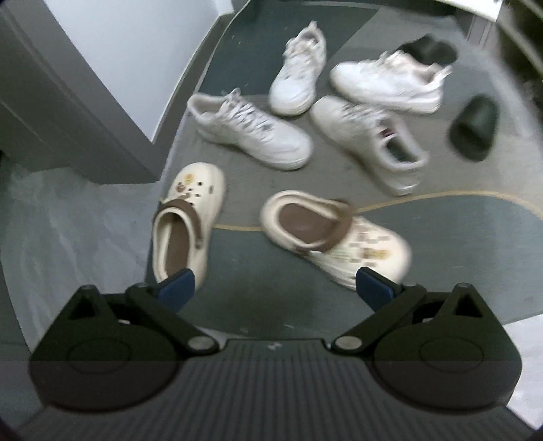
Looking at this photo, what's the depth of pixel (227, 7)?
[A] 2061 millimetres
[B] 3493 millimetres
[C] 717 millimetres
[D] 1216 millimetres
C
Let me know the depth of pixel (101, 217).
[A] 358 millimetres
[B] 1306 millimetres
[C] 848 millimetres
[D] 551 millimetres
D
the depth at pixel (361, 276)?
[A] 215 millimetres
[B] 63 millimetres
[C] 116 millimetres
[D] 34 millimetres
C
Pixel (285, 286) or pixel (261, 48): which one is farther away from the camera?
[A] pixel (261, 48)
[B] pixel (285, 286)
A
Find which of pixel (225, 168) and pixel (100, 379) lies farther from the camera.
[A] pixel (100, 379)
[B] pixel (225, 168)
B
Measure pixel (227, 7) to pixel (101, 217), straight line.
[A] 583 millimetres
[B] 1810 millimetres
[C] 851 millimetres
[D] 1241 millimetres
C
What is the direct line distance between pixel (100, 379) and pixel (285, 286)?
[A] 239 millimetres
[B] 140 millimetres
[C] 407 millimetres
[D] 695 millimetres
C
